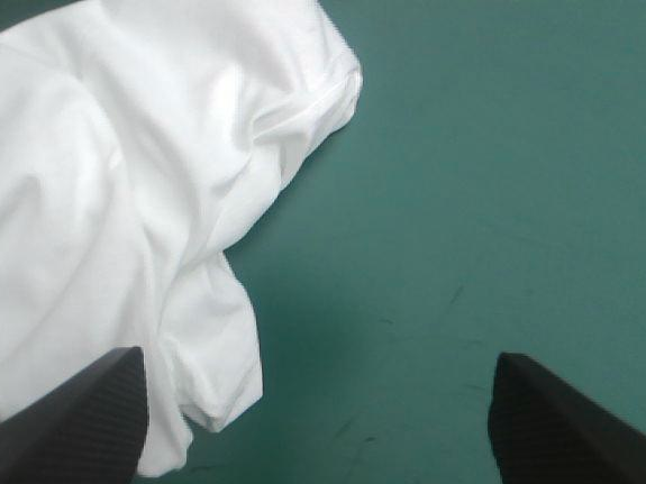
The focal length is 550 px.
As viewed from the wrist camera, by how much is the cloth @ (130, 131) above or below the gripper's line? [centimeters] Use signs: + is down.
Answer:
-3.2
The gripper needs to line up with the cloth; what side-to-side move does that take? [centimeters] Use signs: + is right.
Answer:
-8.3
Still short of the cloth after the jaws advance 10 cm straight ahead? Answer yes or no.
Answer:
Yes
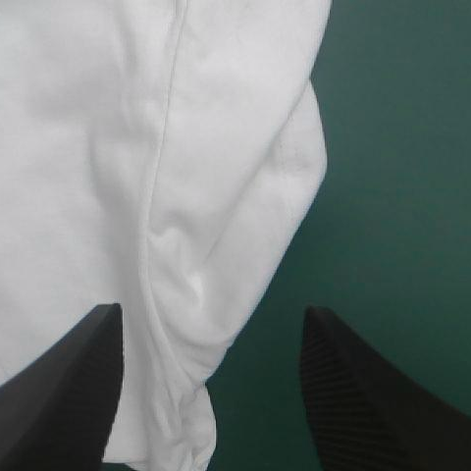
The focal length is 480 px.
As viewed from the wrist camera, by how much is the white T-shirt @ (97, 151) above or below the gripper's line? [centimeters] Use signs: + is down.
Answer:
-2.2
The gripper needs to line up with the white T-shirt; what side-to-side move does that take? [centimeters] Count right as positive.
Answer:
-5.1
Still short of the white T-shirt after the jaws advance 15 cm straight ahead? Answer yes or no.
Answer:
No
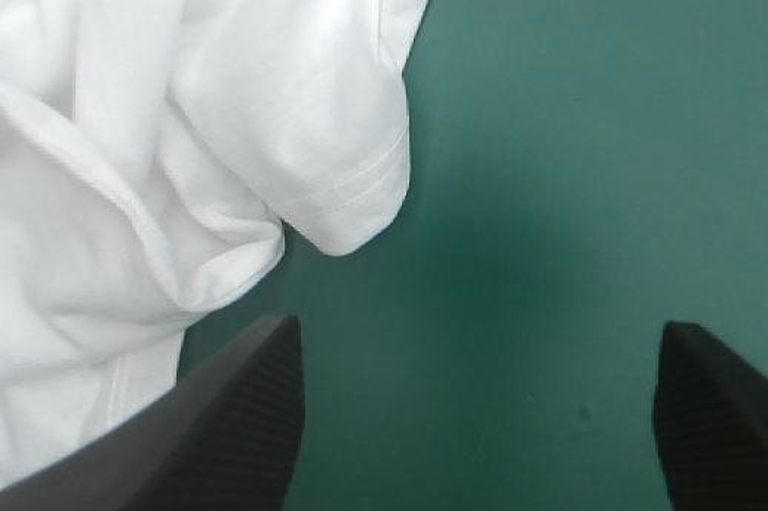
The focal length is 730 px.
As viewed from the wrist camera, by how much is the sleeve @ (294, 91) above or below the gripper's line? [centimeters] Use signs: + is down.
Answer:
-1.6
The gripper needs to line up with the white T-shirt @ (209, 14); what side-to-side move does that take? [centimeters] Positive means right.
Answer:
-8.6
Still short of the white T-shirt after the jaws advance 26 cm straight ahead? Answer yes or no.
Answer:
No
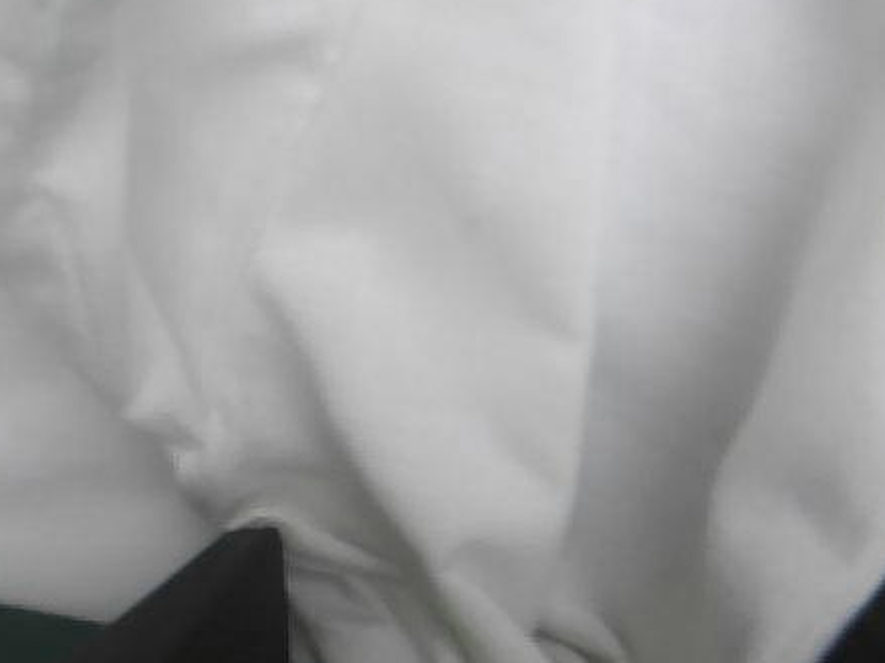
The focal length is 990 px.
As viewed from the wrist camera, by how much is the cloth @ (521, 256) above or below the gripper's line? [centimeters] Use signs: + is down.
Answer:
-4.4
